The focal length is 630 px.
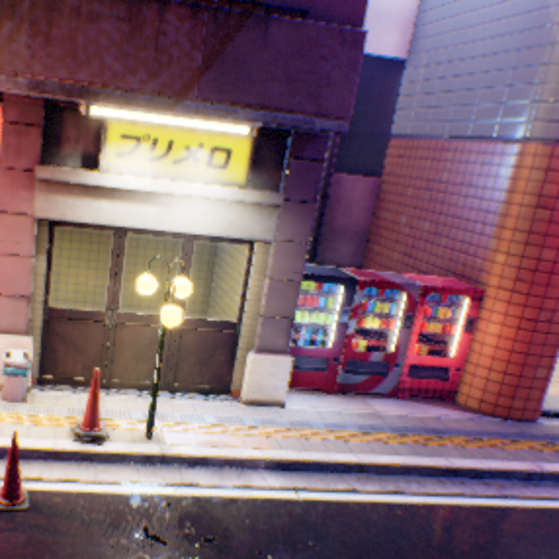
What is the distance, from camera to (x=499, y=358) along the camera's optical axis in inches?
448

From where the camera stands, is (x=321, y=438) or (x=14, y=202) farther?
(x=321, y=438)

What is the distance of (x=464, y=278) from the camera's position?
1199 centimetres

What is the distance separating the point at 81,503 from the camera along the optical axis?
21.8 feet

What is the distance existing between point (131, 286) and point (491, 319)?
640cm

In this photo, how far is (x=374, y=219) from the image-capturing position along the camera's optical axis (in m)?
15.3

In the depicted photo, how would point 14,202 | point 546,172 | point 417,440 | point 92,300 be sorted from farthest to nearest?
point 92,300, point 546,172, point 417,440, point 14,202

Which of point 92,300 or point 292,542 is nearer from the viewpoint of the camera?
point 292,542

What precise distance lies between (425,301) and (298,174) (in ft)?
11.5

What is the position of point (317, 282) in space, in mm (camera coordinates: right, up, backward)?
(522, -81, -10469)

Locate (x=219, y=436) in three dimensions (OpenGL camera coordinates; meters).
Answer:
(-0.87, -2.20, -8.57)

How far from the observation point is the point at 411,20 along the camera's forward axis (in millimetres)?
14612

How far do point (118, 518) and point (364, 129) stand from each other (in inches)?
475

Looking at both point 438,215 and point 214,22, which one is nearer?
point 214,22

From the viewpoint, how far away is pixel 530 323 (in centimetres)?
1121

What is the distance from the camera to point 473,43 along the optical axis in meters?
12.6

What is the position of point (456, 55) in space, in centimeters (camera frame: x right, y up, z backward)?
(314, 416, -1304)

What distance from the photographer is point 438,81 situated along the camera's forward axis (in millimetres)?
13489

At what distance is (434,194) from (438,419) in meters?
4.53

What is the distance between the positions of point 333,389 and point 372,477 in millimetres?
2423

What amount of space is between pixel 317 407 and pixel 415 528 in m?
2.96

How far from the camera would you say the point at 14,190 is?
26.5 feet

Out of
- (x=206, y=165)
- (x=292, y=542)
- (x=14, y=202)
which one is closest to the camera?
(x=292, y=542)
